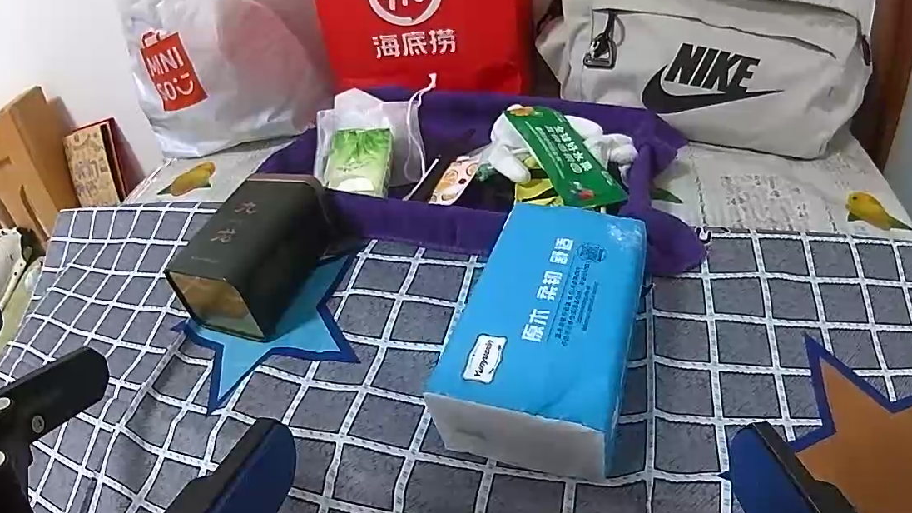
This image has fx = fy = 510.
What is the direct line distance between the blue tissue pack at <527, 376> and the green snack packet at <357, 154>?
Estimated: 284 mm.
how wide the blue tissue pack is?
Around 88 mm across.
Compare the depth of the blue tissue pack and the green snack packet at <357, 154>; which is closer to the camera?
The blue tissue pack, by the look of it.
